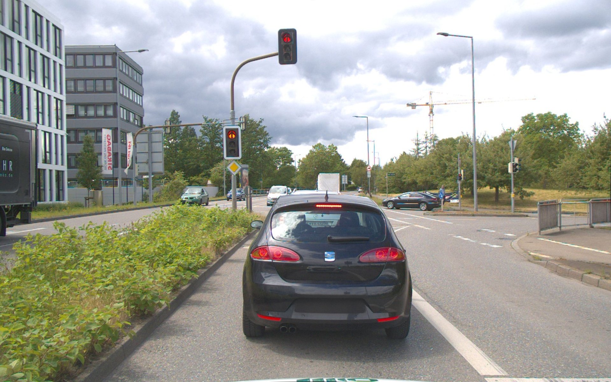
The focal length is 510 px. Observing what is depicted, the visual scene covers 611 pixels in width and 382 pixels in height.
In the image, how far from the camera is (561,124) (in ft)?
203

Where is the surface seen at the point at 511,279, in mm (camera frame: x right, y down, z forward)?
(3519, 1520, 9015)

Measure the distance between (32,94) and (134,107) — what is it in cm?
3276

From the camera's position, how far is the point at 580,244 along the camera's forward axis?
14023 mm

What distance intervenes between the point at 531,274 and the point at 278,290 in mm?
6481

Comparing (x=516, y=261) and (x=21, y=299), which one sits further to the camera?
(x=516, y=261)

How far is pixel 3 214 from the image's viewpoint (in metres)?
14.7

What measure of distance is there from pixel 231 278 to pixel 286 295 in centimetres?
409

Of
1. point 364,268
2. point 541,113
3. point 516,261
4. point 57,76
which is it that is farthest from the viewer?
point 541,113

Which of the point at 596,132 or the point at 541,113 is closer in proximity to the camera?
the point at 596,132

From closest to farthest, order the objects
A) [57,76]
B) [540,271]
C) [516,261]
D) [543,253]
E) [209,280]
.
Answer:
[209,280] → [540,271] → [516,261] → [543,253] → [57,76]

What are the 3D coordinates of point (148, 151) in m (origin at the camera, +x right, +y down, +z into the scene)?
(-13.31, -2.85, 42.17)

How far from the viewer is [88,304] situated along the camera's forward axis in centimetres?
500

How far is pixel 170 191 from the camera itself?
216 feet

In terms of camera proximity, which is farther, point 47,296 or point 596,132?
point 596,132

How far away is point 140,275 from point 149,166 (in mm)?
37287

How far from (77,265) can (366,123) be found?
60.9 meters

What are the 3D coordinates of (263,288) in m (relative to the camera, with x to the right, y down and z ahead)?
(-0.44, 0.90, 4.80)

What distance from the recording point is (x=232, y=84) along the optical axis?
18.6 metres

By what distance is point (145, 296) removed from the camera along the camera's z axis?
534 centimetres

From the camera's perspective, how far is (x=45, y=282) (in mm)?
5818

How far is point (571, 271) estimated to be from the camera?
9.44 meters

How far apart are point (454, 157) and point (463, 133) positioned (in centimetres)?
985
